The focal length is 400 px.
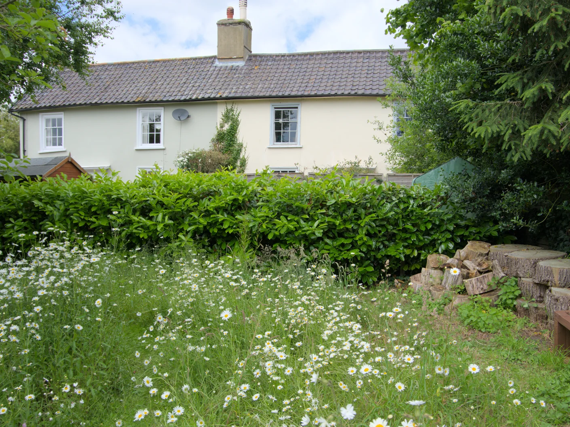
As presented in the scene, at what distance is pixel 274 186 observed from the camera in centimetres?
559

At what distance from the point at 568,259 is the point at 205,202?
426 centimetres

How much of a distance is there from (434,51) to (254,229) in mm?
4177

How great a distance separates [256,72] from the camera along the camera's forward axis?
16232 mm

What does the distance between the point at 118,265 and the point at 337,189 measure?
9.59ft

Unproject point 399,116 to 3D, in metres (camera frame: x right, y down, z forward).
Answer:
(3.63, -3.07, 12.72)

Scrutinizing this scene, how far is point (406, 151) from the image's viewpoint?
39.6 ft

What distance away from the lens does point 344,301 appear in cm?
390

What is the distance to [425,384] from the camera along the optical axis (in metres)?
2.34

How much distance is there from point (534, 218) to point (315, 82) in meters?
11.8

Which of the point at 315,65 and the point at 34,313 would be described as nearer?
the point at 34,313

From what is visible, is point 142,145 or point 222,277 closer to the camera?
point 222,277

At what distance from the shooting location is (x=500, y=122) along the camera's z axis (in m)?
4.14

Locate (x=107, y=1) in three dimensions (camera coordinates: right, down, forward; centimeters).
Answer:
(-435, -520, 984)

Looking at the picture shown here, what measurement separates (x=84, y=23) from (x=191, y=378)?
953 cm

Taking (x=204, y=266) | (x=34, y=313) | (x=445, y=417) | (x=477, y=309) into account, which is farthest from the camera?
(x=204, y=266)

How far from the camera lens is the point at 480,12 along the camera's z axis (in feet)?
15.2

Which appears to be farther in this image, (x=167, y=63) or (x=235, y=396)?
(x=167, y=63)

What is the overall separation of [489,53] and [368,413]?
4.39 m

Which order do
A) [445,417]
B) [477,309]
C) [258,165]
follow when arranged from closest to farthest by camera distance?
[445,417]
[477,309]
[258,165]

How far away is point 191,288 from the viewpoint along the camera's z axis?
3.76m

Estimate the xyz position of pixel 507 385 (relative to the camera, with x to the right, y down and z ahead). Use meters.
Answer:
(1.44, 1.11, 2.60)

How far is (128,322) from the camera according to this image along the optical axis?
11.2 ft
